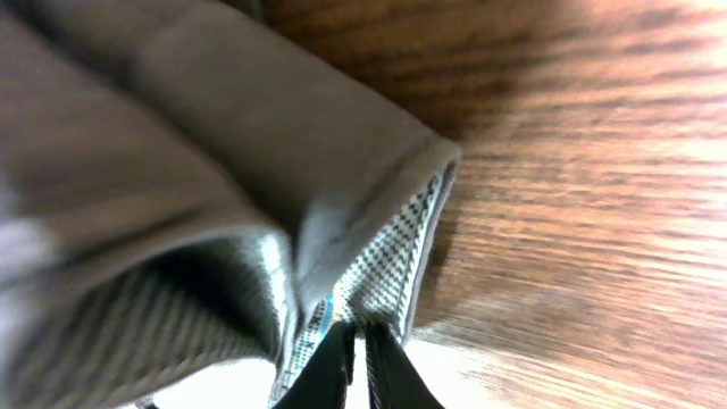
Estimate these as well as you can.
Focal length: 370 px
For this image, determine the depth of the surface at column 100, row 51. No need to be exact. Say it as you would aloud.
Answer:
six centimetres
Compute the depth of the surface at column 210, row 294 in camera coordinates. No need to be exact. Say it as you would aloud.
Answer:
seven centimetres
Is the surface at column 665, row 41 in front of the surface at column 493, row 299, as seen from the camera?
Answer:
yes
Depth to the surface at column 510, row 285, please. No need to be exact. Say it as you would aloud.
Answer:
seven centimetres
Work out how far the surface at column 100, row 51 is from the surface at column 510, row 285. No need to be exact. Say it as you would aloud.
Answer:
eight centimetres
